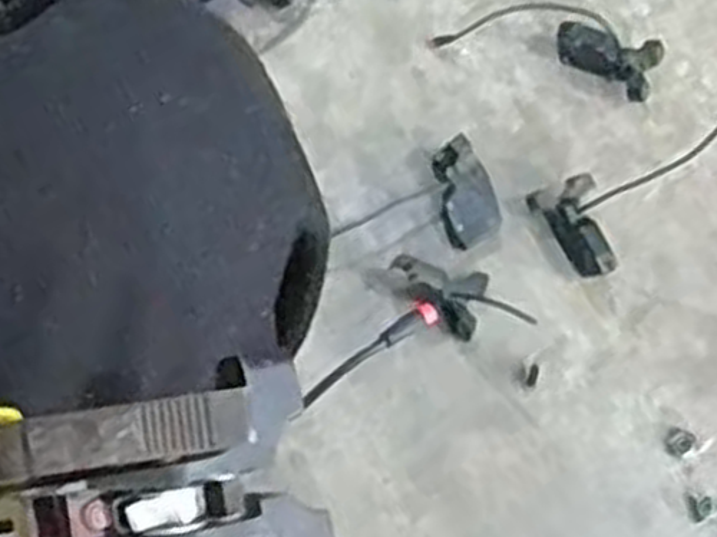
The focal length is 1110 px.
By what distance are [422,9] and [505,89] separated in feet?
0.318

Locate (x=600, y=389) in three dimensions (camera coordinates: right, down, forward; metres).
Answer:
(0.174, 0.088, 0.819)

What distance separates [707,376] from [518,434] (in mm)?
145

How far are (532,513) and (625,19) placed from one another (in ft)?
1.337

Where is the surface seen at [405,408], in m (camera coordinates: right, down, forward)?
(0.033, 0.101, 0.807)

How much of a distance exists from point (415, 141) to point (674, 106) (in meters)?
0.206

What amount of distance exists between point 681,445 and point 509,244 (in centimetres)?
18.9

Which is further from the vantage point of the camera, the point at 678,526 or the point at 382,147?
the point at 382,147

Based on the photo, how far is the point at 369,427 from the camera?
801mm

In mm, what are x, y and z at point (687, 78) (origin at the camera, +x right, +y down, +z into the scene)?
(260, -151, 896)

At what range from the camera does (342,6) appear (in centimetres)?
90.8

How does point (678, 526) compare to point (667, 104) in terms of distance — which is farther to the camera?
point (667, 104)

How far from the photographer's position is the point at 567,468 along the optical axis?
80.3 cm

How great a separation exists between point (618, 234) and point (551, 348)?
108 millimetres

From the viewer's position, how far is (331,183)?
0.864 metres

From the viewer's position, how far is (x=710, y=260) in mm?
859

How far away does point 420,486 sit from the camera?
0.795m

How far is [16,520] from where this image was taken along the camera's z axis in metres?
0.247

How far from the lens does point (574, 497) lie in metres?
0.797

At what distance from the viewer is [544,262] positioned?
2.781 feet
